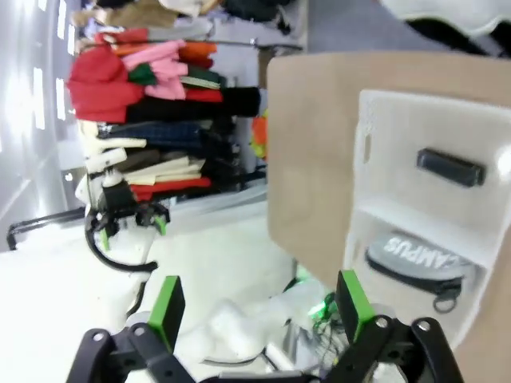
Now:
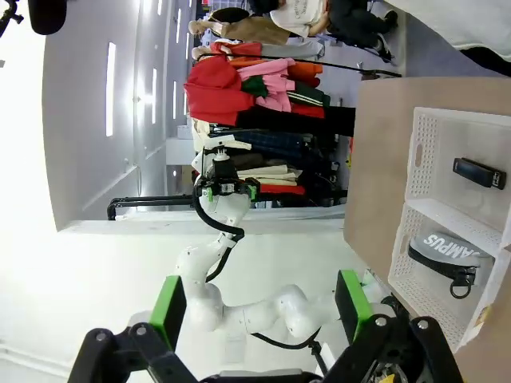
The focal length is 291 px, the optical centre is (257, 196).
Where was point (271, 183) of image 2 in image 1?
[173, 180]
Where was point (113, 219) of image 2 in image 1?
[14, 248]
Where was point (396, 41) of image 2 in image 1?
[296, 12]
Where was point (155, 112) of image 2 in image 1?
[43, 116]
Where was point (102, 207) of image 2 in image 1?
[2, 237]
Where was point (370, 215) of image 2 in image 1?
[300, 213]
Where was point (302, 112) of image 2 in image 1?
[197, 98]
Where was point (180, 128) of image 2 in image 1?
[70, 129]
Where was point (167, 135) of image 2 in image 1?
[57, 138]
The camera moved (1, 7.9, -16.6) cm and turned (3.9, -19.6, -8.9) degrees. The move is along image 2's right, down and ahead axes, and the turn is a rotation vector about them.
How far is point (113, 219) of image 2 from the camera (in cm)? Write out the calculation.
In image 1: (14, 248)
Lens distortion: too large to triangulate
Depth ≈ 210.8 cm
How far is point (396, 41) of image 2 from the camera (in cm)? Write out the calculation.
In image 1: (296, 12)
Lens distortion: too large to triangulate
Depth ≈ 179.7 cm
